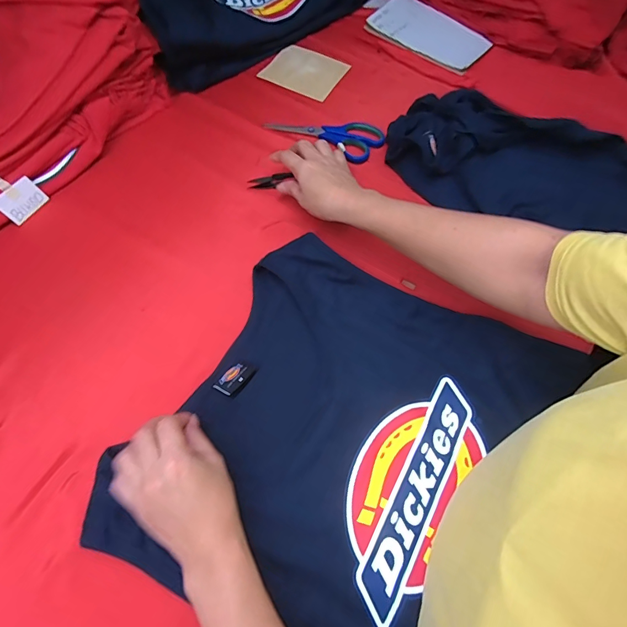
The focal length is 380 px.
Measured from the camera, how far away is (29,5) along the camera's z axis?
446 mm

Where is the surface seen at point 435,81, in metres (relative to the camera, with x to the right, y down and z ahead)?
(0.204, -0.389, 0.635)

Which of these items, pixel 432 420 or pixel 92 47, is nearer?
pixel 432 420

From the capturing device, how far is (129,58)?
1.750 ft

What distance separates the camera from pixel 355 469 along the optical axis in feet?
1.259

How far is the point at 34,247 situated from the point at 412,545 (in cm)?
57.9

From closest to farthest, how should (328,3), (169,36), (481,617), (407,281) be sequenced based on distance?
(481,617), (407,281), (169,36), (328,3)

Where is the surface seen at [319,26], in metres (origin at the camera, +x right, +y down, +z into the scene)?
(0.012, -0.536, 0.708)

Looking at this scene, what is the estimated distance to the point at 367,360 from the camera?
0.430 m

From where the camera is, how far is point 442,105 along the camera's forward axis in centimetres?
55.4

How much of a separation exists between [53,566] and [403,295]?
0.437m

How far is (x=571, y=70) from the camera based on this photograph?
63.4 cm

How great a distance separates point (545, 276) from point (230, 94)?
54.6 cm

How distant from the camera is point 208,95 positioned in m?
0.614

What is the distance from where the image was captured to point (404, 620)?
328mm

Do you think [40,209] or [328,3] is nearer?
[40,209]

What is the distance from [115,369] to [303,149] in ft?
1.155

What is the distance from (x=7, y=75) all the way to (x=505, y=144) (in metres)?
0.648

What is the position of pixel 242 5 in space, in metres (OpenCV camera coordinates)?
(-0.123, -0.528, 0.649)

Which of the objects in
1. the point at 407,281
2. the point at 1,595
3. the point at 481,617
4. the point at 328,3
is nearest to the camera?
the point at 481,617

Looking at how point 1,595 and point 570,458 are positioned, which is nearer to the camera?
point 570,458

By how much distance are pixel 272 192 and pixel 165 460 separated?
1.219 ft

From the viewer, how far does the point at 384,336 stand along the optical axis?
1.445 feet
